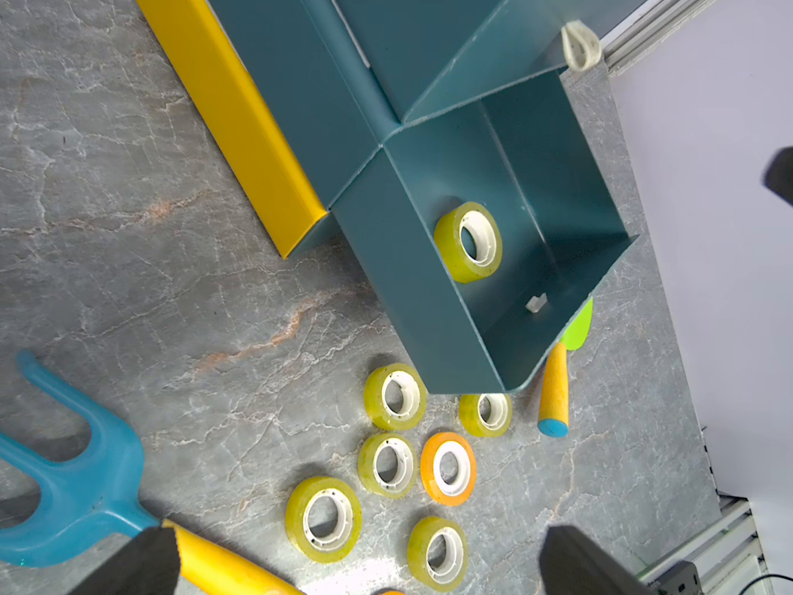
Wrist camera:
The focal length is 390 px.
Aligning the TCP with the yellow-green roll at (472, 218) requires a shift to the right.
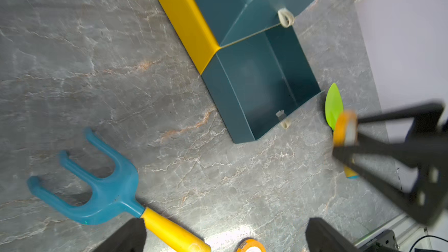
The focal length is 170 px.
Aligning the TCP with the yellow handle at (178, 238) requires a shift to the left.
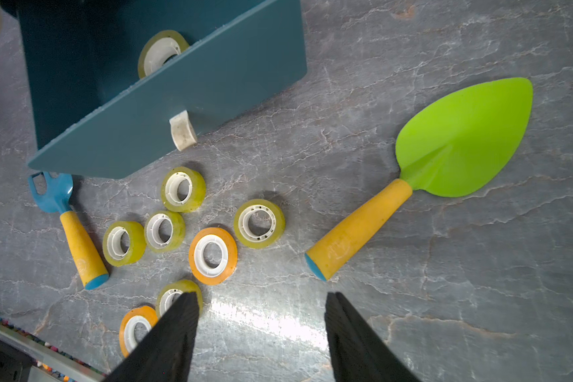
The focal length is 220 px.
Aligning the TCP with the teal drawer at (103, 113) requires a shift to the left.
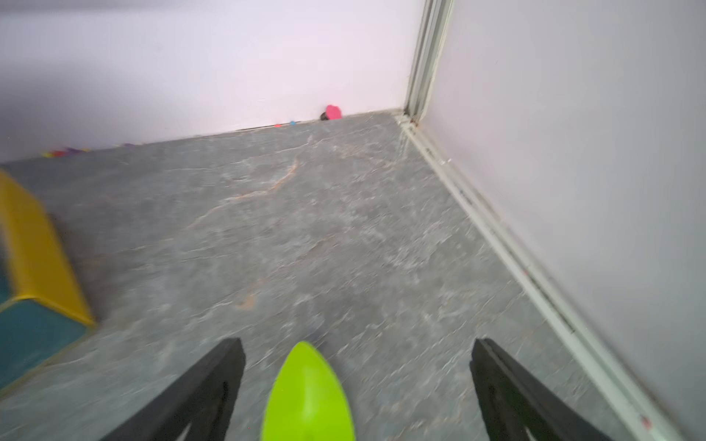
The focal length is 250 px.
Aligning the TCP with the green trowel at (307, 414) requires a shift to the left.
